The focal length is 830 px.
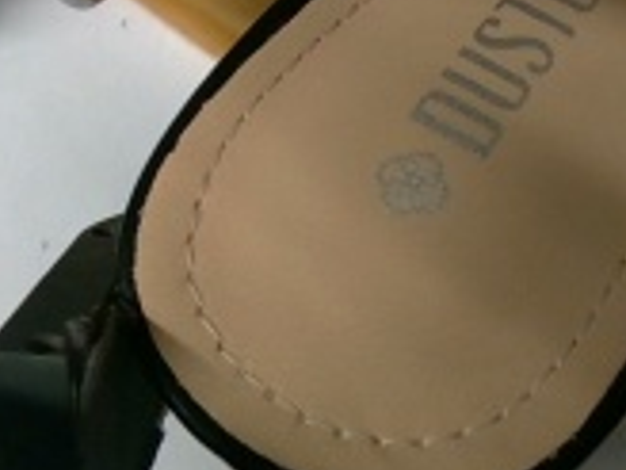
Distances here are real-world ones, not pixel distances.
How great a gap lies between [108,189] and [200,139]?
7.7 centimetres

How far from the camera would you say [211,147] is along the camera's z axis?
8.5 centimetres

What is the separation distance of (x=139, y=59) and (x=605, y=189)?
0.107 meters

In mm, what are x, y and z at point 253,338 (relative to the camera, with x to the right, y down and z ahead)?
(-5, 10, 78)

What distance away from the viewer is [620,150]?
0.271 feet

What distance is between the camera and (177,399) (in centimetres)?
7.7

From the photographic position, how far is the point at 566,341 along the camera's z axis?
76 mm

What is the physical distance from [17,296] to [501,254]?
107 mm

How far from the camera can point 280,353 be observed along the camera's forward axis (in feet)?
0.254

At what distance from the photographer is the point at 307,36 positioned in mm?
89

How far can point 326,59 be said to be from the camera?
0.088m

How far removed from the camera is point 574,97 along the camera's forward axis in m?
0.085

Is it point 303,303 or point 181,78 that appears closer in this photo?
point 303,303

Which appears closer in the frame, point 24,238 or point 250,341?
point 250,341

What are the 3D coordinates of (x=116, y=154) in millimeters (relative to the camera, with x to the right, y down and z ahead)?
(-37, -15, 159)

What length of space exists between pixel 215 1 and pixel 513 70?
8.3 cm

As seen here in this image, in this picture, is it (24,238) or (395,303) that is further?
(24,238)

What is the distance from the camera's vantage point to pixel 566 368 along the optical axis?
76 millimetres

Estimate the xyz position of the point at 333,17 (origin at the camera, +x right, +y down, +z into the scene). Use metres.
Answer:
(0.002, -0.024, 0.089)

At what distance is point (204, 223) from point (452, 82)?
0.097 ft

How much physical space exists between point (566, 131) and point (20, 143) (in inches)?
4.53
